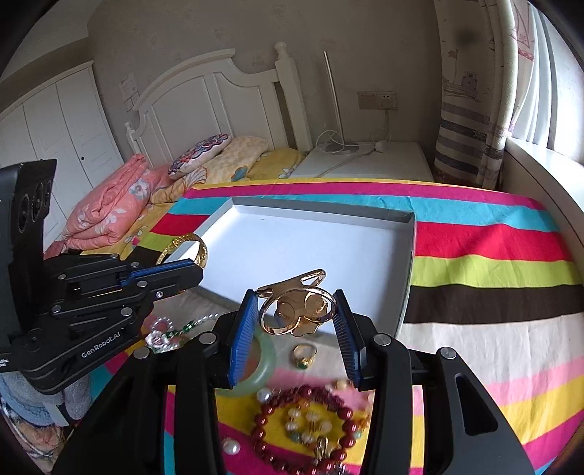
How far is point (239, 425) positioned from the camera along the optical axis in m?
0.139

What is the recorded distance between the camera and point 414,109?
78.9cm

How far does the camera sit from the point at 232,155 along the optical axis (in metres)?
0.982

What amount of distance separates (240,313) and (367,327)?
57mm

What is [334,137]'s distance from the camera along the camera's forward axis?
0.974 meters

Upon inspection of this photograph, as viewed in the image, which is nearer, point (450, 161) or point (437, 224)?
point (437, 224)

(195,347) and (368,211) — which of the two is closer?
(195,347)

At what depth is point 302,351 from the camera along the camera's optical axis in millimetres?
184

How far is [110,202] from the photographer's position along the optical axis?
84.4 cm

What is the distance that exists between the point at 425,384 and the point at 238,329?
7.9cm

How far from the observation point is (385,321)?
18.5cm

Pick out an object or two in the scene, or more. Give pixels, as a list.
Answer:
- red bead bracelet [303,428]
- striped cloth [493,270]
- gold ring [305,356]
- jade bangle [261,369]

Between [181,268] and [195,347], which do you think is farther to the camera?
[181,268]

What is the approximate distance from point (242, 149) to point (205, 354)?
109.8 centimetres

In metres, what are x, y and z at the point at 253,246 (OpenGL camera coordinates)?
(-0.056, -0.007, -0.311)

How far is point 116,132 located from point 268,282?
2.438m

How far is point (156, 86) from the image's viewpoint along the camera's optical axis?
1033 mm

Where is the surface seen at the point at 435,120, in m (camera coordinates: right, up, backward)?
(0.659, 0.561, -0.774)
